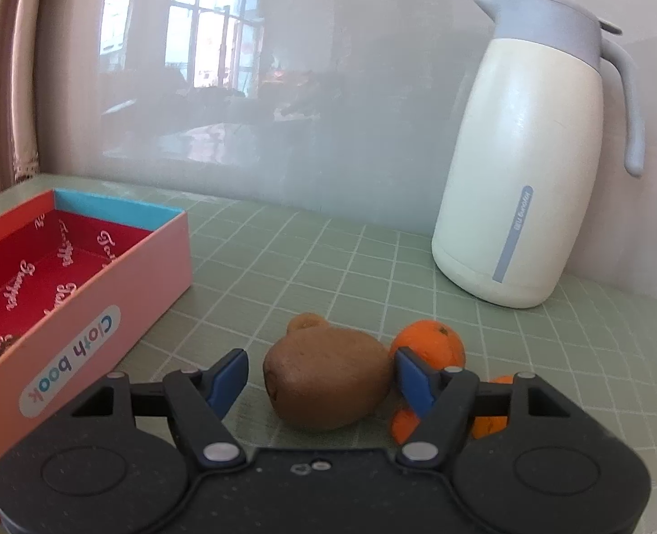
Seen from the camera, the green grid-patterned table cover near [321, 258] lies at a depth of 293 millimeters.
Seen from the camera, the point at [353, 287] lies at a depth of 261 millimeters.
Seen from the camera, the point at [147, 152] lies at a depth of 443 millimeters.
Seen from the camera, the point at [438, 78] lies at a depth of 306 millimeters.
